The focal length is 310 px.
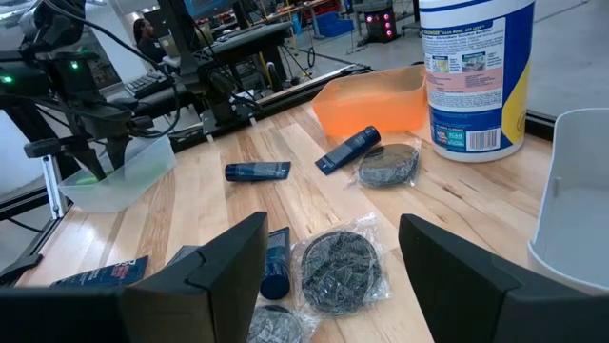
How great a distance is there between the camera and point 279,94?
2.697 ft

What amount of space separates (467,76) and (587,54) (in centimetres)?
325.1

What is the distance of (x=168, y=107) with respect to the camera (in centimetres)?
112.0

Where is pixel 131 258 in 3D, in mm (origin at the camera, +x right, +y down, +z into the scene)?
(-235, 115, 417)

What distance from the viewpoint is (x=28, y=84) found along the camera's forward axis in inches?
16.87

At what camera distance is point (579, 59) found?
8.328 feet

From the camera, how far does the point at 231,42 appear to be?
118.3cm

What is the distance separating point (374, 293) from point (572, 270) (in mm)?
149

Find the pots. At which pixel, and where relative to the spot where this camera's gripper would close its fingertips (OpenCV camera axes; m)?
[343, 267], offset (0.026, 0.069, 0.180)

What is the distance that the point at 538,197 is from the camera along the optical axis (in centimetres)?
30.6

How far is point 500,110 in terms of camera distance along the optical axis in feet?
1.10

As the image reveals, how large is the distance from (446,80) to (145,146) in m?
0.60

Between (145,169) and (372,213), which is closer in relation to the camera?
(372,213)

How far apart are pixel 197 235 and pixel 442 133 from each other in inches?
13.58

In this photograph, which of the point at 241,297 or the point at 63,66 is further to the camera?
the point at 63,66

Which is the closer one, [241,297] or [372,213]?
[241,297]

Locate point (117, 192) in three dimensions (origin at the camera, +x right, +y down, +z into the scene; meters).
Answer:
(-0.326, 0.034, 0.535)

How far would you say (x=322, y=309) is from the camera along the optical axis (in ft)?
0.86
